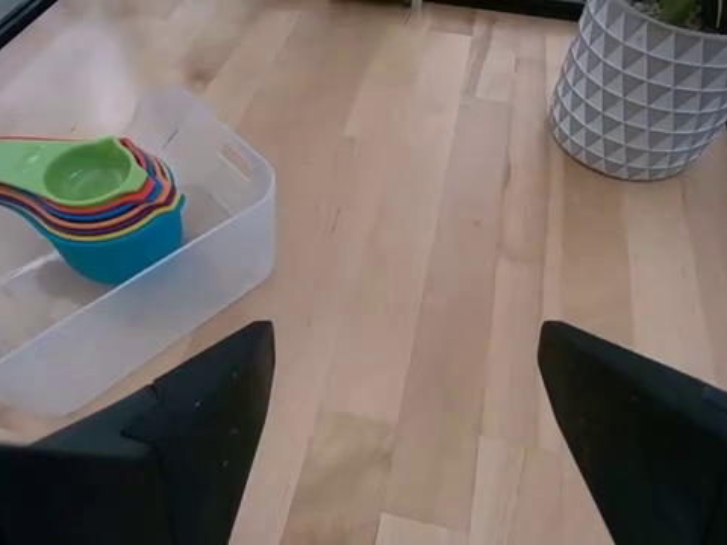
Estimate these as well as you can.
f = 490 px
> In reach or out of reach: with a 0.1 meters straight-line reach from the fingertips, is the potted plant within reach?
no
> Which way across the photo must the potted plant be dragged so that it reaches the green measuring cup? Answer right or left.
left
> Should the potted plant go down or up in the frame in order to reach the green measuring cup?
down
